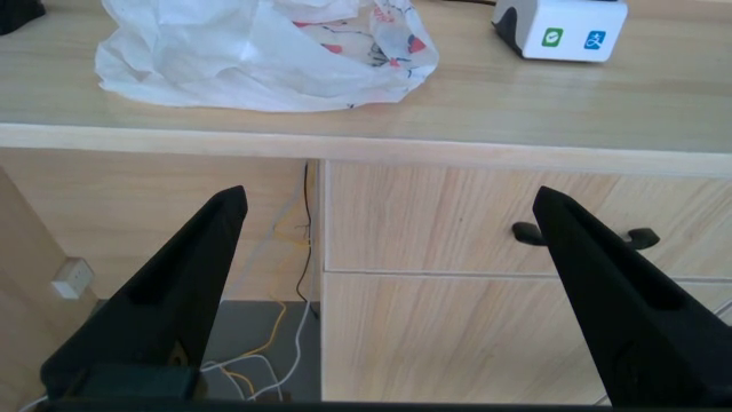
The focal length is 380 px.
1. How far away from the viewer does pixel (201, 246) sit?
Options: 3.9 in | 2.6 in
3.9 in
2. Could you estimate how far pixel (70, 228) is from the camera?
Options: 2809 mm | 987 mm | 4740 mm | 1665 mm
987 mm
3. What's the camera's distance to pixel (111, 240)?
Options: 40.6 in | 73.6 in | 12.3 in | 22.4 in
40.6 in
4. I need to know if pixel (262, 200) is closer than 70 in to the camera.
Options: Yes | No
Yes
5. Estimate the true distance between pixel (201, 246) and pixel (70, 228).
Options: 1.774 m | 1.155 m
1.155 m
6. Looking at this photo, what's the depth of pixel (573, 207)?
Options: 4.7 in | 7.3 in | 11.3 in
4.7 in
